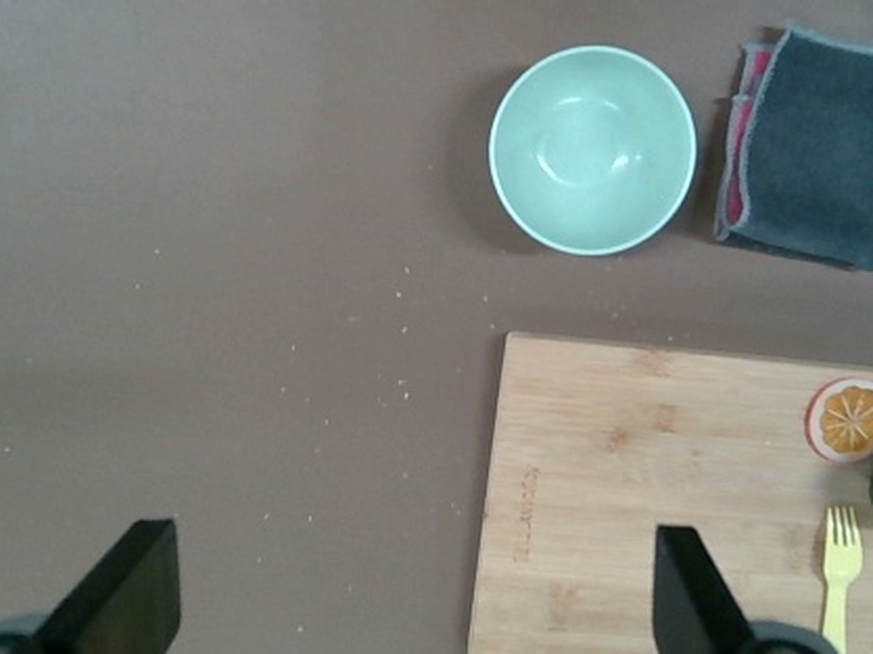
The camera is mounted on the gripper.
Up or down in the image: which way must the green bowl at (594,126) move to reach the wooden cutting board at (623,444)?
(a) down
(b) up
(a)
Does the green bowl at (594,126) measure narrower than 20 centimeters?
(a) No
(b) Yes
(b)
